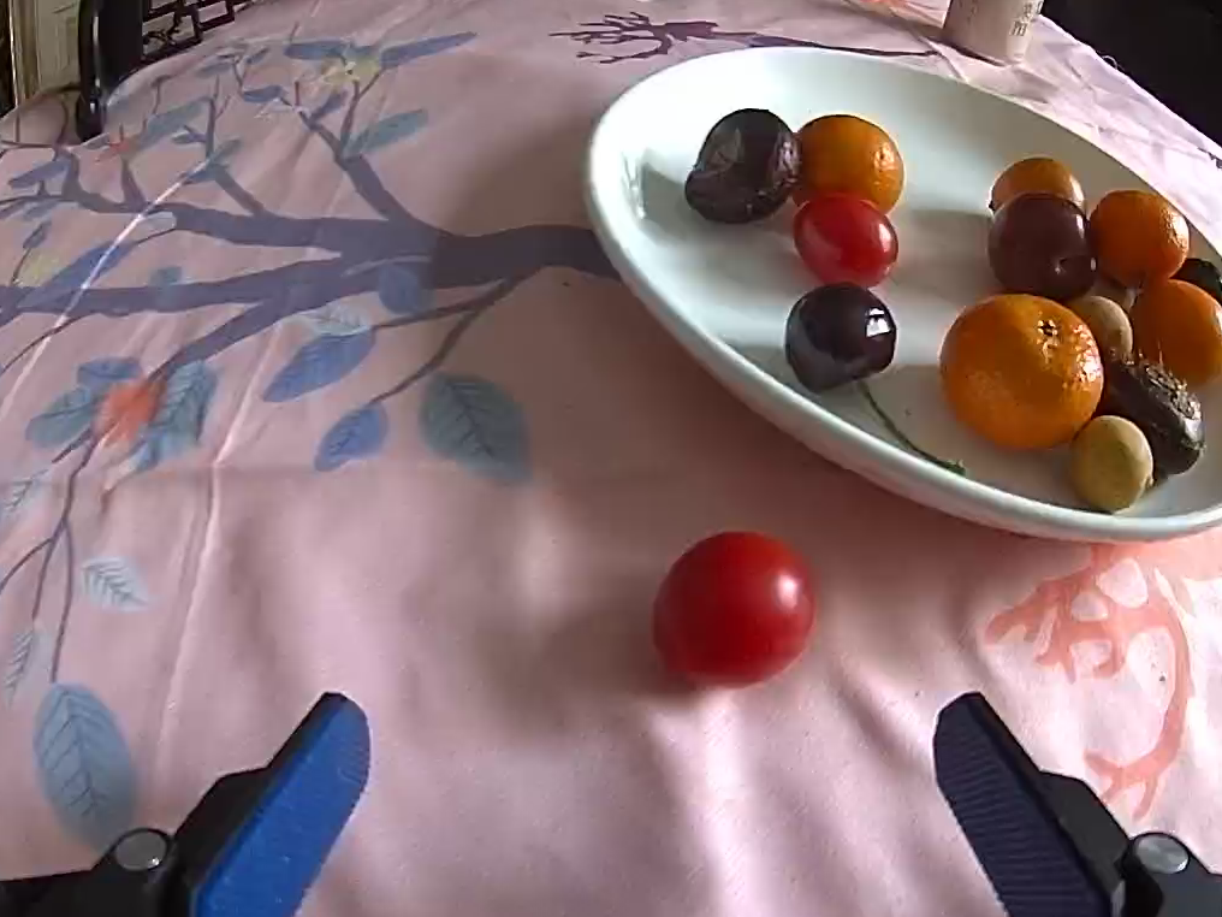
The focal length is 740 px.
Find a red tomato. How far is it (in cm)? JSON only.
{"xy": [739, 599], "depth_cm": 13.4}
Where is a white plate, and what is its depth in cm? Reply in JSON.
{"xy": [718, 284], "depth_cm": 21.2}
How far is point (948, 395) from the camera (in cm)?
18.2
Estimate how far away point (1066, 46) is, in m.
0.474
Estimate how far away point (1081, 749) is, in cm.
14.4
